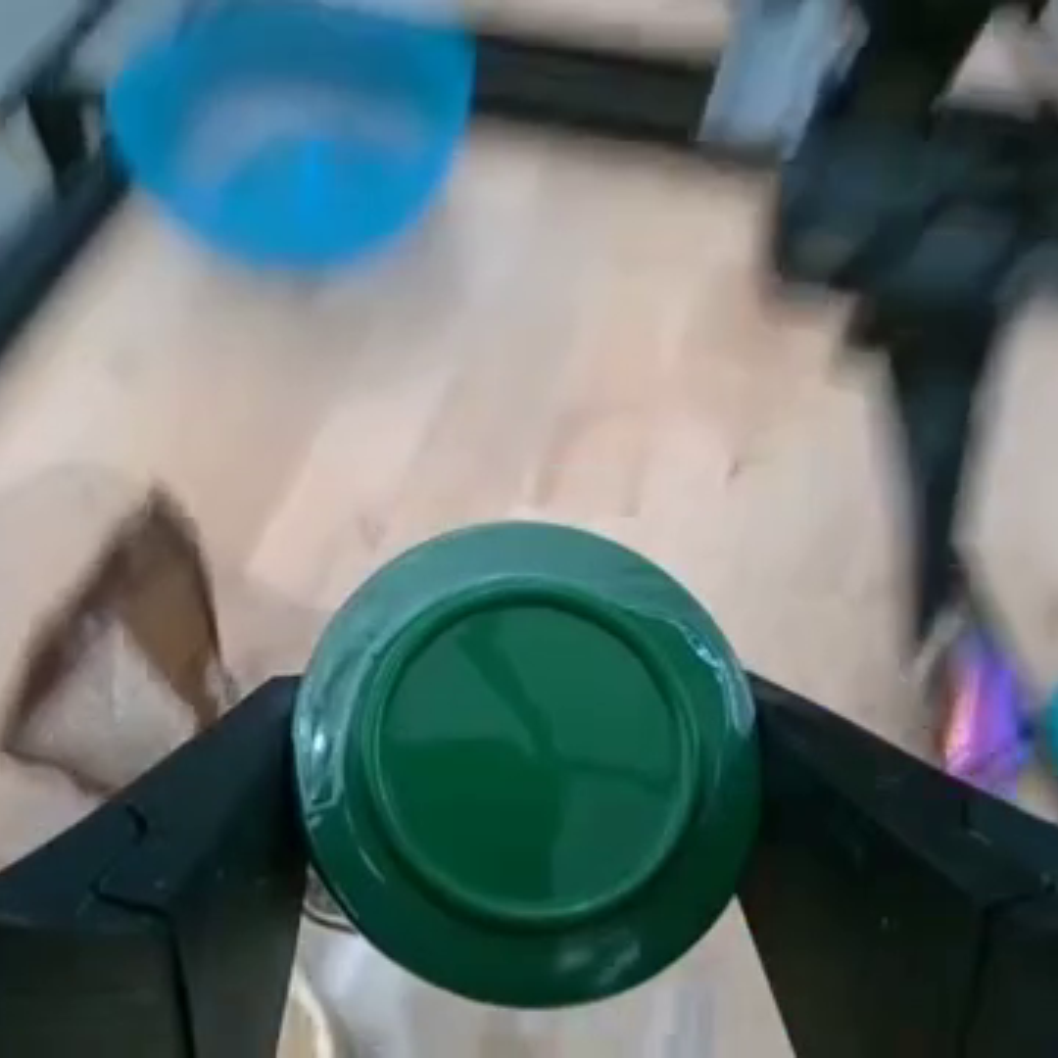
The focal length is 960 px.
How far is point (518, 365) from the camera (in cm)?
42.3
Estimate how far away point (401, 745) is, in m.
0.09
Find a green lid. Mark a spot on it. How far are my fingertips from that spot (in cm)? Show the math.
Where the fingertips would meet: at (501, 706), depth ≈ 11.0 cm
Green lid: at (527, 759), depth ≈ 8.8 cm
Ahead = object depth - fingertip depth = 8.8 - 11.0 = -2.2 cm
Right of the fingertips ≈ 0.0 cm
Down from the fingertips ≈ 0.1 cm
Distance = √(ahead² + right² + down²) = √((-2.2)² + 0.0² + 0.1²) = 2.2 cm
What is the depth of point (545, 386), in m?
0.42
